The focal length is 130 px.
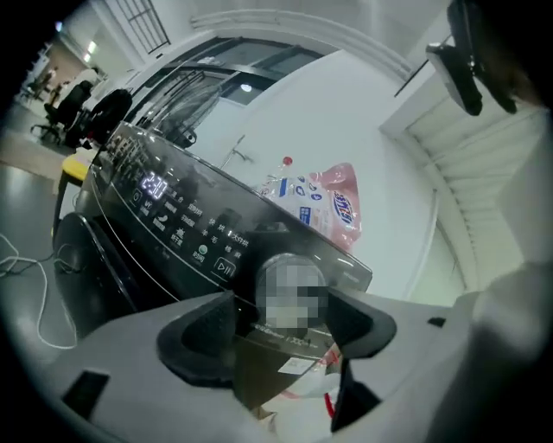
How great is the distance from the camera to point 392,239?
36.68 inches

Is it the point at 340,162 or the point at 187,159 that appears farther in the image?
the point at 340,162

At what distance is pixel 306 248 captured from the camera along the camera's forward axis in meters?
0.122

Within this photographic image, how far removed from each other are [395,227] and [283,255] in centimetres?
132.8

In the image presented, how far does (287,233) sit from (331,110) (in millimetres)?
1462

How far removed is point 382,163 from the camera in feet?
3.150

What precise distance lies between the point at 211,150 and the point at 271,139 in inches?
18.45

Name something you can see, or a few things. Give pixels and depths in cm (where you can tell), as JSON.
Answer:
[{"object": "dial", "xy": [293, 290], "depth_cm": 8.5}, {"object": "lit display", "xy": [154, 184]}, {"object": "pink detergent bag", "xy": [324, 203], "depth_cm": 23.1}]

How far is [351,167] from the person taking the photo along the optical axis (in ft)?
0.802

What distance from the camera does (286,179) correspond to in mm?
233

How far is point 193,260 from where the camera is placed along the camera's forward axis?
105 mm

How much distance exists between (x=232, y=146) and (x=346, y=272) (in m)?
1.059

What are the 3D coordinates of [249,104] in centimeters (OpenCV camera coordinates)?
(-26.2, -107.5, 90.6)

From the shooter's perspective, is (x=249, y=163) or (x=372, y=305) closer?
(x=372, y=305)

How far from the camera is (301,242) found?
12.1cm

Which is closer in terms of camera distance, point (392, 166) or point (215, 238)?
point (215, 238)

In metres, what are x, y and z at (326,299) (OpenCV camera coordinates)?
(0.034, 0.053, 0.082)

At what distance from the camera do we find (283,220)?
0.391 feet
